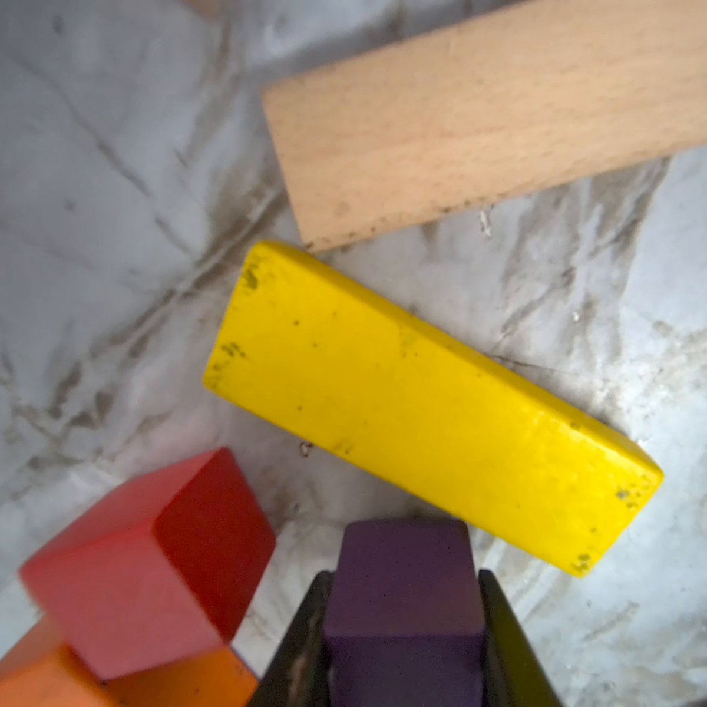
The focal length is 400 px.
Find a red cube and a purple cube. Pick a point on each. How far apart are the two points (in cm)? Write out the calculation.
Red cube: pixel (144, 580), depth ≈ 7.2 cm
Purple cube: pixel (372, 624), depth ≈ 7.0 cm
Gap in the image plane ≈ 4.2 cm
Depth gap = 7.2 - 7.0 = 0.2 cm
Total distance = sqrt(gap in the image plane^2 + depth gap^2) = sqrt(4.2^2 + 0.2^2) = 4.2 cm
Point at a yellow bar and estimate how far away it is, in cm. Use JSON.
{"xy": [329, 362], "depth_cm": 7.0}
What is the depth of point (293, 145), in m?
0.060
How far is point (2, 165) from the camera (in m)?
0.074
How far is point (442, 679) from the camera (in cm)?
7.1
